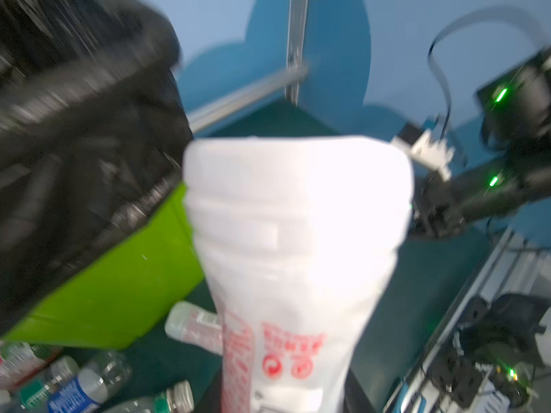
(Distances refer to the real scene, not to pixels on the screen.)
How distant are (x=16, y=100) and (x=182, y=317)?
319mm

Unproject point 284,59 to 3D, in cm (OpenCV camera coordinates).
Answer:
(3.0, -41.2, 73.6)

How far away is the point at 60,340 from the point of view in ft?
0.89

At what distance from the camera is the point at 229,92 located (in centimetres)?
67.6

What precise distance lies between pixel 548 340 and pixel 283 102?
75.9 centimetres

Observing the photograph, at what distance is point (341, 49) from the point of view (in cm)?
63.9

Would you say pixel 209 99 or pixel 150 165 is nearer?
pixel 150 165

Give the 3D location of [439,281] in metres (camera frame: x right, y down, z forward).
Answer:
(0.348, 0.149, 0.469)

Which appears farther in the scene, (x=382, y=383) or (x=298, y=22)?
(x=298, y=22)

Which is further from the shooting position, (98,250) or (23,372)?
(23,372)

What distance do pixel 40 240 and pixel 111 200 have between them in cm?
5.4

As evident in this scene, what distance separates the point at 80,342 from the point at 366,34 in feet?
2.56

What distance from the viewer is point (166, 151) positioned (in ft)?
0.71

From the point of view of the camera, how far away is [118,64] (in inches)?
6.01

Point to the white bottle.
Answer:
(297,221)

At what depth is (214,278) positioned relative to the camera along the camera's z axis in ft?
0.21

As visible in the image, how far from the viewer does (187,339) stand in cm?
34.8

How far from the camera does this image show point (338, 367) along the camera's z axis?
6.2 cm
